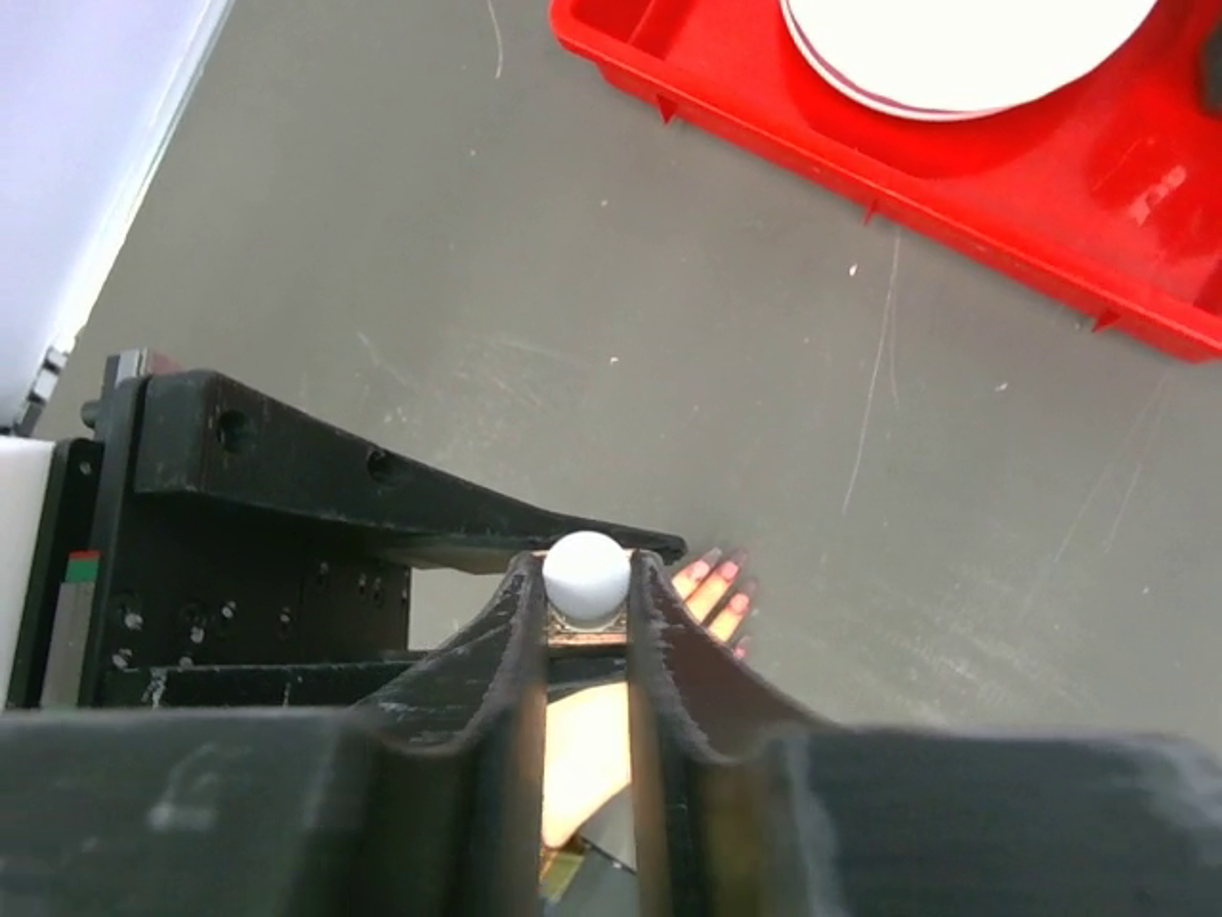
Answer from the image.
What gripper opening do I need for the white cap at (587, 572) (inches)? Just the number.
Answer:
0.6
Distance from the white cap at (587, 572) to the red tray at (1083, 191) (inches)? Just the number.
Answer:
18.1
